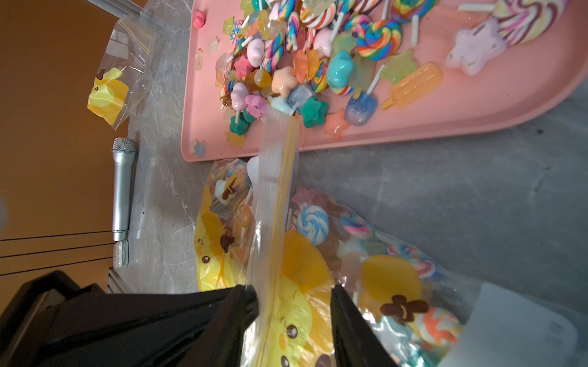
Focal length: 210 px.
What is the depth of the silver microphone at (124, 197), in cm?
48.0
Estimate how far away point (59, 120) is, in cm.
52.9
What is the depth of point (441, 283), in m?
0.101
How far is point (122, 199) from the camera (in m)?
0.499
